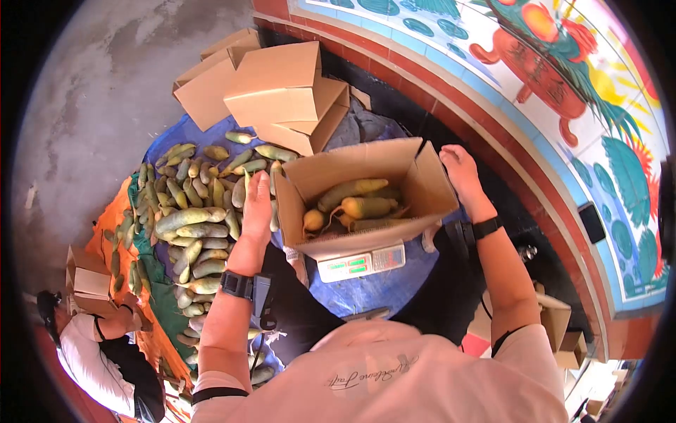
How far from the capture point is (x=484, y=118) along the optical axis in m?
0.515

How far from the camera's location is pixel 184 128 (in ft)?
3.309

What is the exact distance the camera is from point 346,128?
3.302 feet

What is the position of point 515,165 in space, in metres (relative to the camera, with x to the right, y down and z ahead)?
(0.533, -0.141, 0.505)

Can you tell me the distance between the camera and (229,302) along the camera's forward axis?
0.276 metres

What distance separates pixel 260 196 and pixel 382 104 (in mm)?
773

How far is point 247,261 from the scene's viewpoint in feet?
0.995

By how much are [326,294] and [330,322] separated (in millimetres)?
327

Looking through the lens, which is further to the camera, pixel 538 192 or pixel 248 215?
pixel 538 192

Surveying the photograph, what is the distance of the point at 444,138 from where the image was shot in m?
0.701

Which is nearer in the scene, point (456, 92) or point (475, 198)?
point (475, 198)

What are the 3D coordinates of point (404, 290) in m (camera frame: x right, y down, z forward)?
(0.235, 0.311, 0.782)

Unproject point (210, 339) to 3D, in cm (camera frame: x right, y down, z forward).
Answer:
(-19.8, 19.1, 23.6)

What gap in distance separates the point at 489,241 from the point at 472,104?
46.1 cm

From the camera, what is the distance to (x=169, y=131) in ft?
3.344

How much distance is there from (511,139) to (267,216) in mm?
678

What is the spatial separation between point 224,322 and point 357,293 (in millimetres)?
591

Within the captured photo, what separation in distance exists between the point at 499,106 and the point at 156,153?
1.721 m

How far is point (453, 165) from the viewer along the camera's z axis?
348mm

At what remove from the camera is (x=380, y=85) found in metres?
0.783

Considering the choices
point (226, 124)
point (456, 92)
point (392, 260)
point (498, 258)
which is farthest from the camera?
point (226, 124)

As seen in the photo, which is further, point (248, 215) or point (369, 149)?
point (369, 149)

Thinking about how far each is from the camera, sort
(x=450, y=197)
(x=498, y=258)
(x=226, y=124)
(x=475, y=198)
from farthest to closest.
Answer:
(x=226, y=124) → (x=450, y=197) → (x=475, y=198) → (x=498, y=258)
